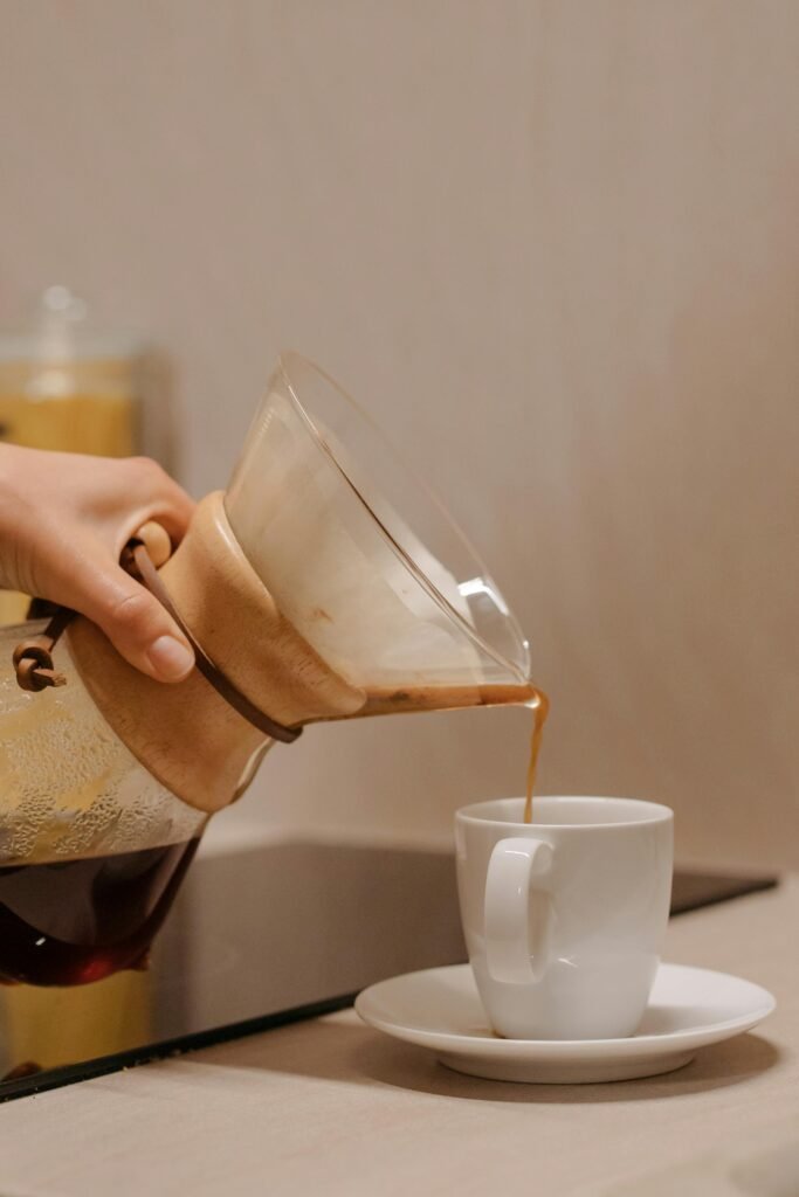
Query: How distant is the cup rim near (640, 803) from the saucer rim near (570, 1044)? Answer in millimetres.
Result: 109
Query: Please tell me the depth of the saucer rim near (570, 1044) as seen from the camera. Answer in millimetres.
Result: 835
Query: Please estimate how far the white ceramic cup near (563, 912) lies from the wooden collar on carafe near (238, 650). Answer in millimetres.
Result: 155
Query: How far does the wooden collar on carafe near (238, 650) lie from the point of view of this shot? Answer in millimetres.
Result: 919
